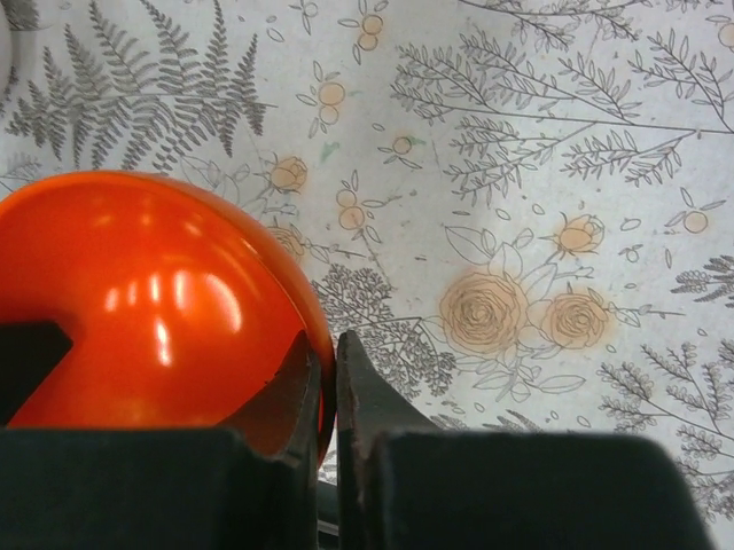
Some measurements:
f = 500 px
[request] Of pixel (510, 49) and pixel (341, 363), which sits deeper in the scene?
[reply] pixel (510, 49)
[request] What's the distance to pixel (501, 340) from the camera position?
[reply] 24.0 centimeters
[request] What's the z-distance of pixel (268, 123) from the camera?
[reply] 24.7 centimeters
[request] Give me the range from the camera to pixel (170, 390).
[reply] 16.5 centimeters
[request] From the camera's point of view, is pixel (201, 265) or pixel (604, 142) farther away?
[reply] pixel (604, 142)
